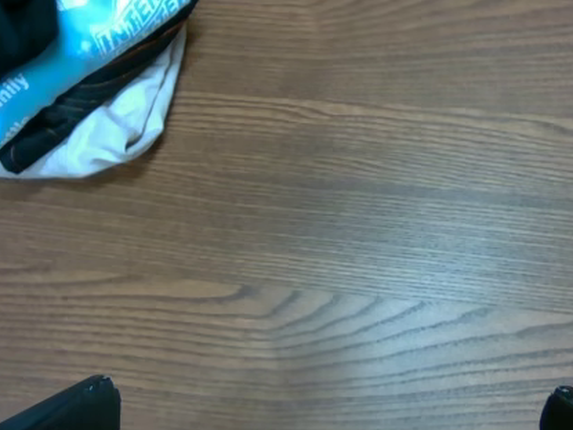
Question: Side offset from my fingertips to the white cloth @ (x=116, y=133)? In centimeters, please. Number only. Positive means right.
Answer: -15.7

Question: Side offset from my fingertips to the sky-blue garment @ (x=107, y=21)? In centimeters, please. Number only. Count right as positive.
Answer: -14.8

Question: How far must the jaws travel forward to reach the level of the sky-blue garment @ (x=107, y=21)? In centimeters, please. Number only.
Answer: 25.3

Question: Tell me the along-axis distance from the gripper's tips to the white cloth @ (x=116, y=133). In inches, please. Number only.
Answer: 10.0

